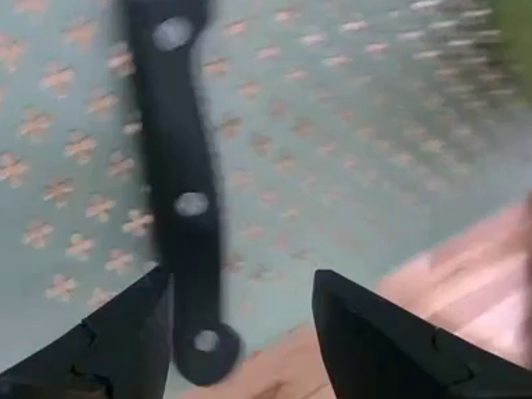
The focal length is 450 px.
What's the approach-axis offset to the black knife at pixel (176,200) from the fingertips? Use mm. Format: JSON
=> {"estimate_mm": 13}
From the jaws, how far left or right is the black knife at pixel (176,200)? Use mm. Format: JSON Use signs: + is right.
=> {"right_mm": -16}
